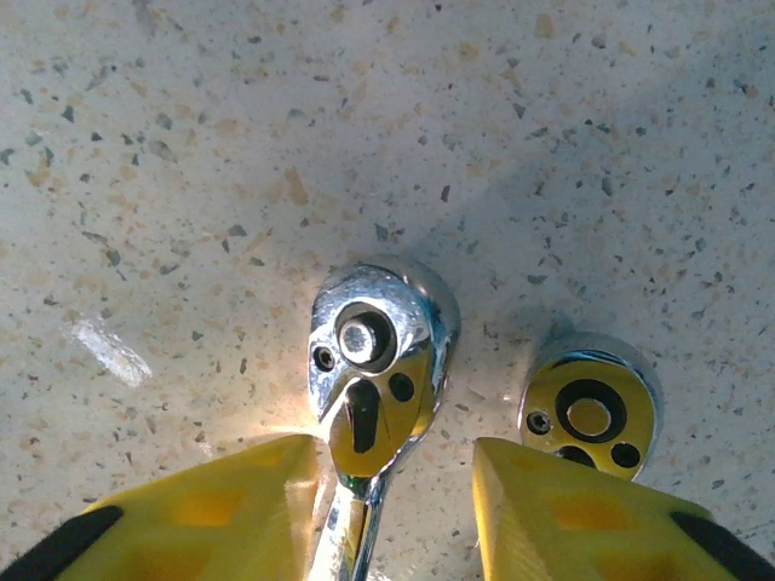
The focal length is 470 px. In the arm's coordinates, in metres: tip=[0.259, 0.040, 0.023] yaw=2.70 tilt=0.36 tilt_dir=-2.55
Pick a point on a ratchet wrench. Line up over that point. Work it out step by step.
Ratchet wrench: pixel (375, 364)
Going straight down, the gripper lands at: (393, 462)
Offset right in the image ≈ -0.004 m
Offset up in the image ≈ 0.022 m
Image right, in the arm's axes = (cos(yaw), sin(yaw)) = (cos(2.70), sin(2.70)) = (-0.904, 0.427)
Image up, in the arm's axes = (-sin(yaw), cos(yaw)) = (-0.427, -0.904)
Move = offset right × image right + offset up × image up = -0.004 × (-0.904, 0.427) + 0.022 × (-0.427, -0.904) = (-0.006, -0.022) m
Target = tip + move = (0.259, 0.040) + (-0.006, -0.022) = (0.253, 0.018) m
Length of the move = √((-0.006)² + (-0.022)²) = 0.023 m
Lined up before the move (within 0.02 m)? 0.023 ≥ 0.02, so no
